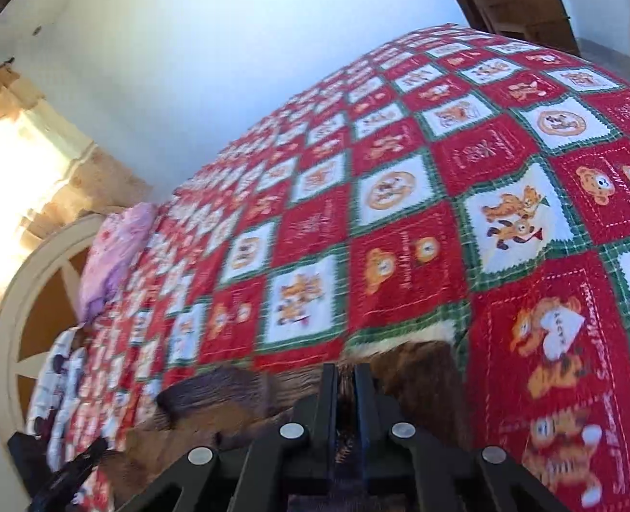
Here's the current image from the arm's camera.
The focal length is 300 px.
I need to know if the spot at 522,108 is closer than 14 cm to the camera. nope
Find the depth of the spot at 407,141. [cm] 30.9 cm
The spot at 143,267 and the spot at 204,424: which is further from the camera? the spot at 143,267
So how far away from us is the spot at 143,284 in this picture? [cm] 72.3 cm
Please report the distance between the lens and the spot at 454,253. [cm] 18.4 cm
i need the depth for the spot at 561,280
[cm] 12.2 cm
